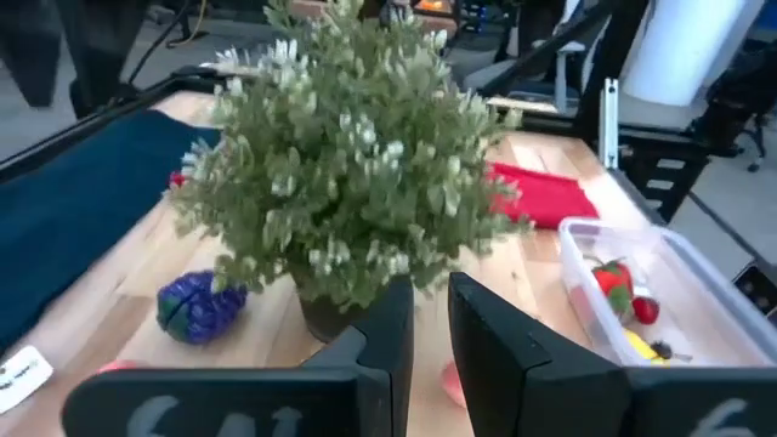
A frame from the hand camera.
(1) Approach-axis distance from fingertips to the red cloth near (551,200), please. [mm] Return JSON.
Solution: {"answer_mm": 366}
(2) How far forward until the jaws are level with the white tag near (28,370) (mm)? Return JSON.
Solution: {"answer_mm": 97}
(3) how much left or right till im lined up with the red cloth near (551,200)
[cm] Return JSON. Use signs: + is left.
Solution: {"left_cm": -18.4}
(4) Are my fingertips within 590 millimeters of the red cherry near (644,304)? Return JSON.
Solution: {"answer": true}
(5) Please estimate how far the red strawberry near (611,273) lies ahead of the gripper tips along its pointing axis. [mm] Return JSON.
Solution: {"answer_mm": 202}
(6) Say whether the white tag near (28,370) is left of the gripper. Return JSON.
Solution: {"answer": true}
